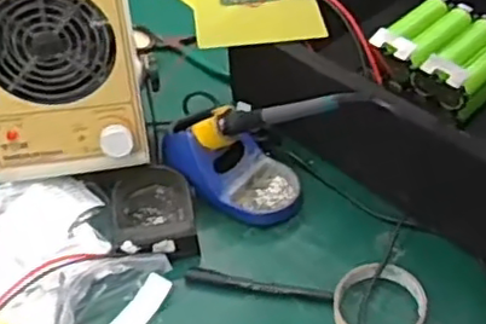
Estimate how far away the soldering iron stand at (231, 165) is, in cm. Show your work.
Opposite edges: (184, 119), (283, 222)
Actual size ~ 14.4 cm
Size in the image = sqrt((283 - 184)**2 + (222 - 119)**2) = 143 px
Focal length ~ 730 px
Depth = focal length * actual size / size in the image = 730 * 14.4 / 143 = 73.5 cm
